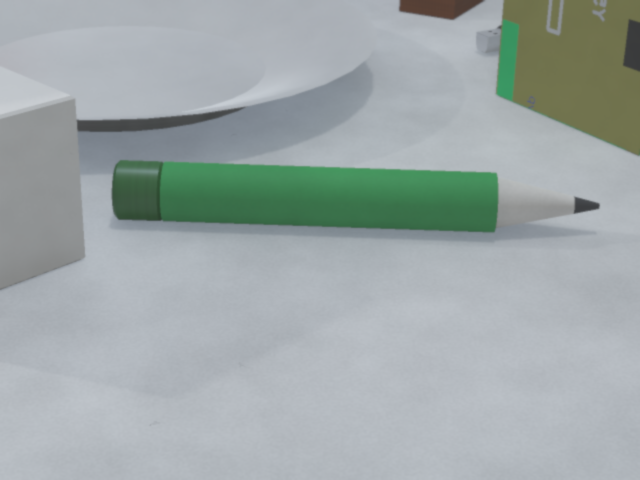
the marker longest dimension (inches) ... 6
